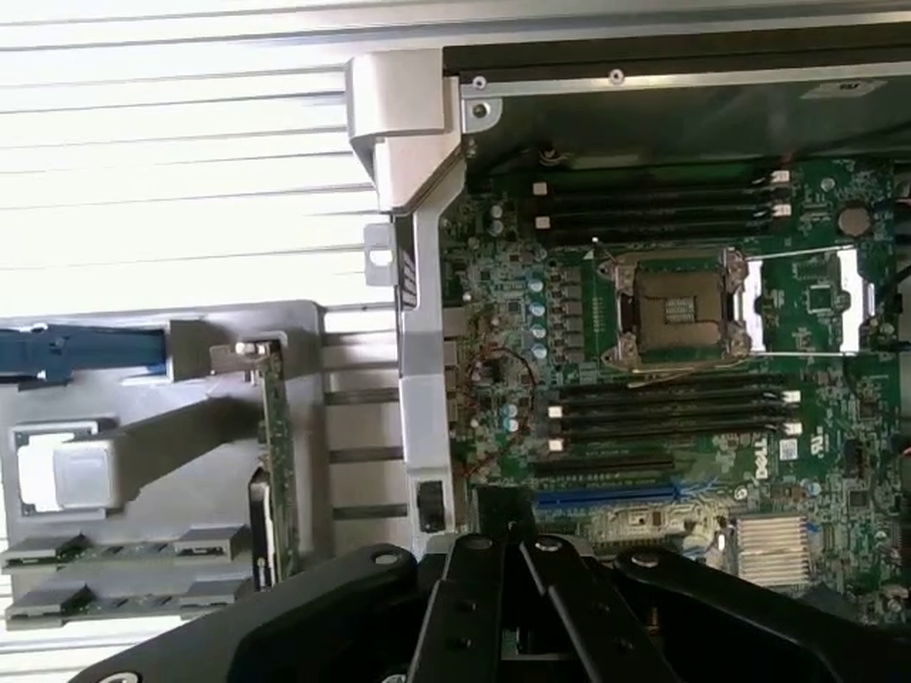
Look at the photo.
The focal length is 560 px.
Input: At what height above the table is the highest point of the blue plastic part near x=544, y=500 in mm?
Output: 20
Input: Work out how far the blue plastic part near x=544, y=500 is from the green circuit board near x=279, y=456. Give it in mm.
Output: 167
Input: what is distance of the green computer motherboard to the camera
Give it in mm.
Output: 356
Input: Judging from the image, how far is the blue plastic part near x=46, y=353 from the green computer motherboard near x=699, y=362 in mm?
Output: 351
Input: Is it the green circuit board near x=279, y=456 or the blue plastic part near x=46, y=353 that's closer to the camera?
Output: blue plastic part
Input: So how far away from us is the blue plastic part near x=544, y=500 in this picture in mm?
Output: 360
